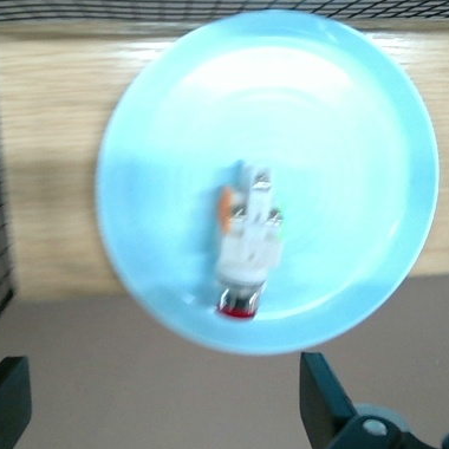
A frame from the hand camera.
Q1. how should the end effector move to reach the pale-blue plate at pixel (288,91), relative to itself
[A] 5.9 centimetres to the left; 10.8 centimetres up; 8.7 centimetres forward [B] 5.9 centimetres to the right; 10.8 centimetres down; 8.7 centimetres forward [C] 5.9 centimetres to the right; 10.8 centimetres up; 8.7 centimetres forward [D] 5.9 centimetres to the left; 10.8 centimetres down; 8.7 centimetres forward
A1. C

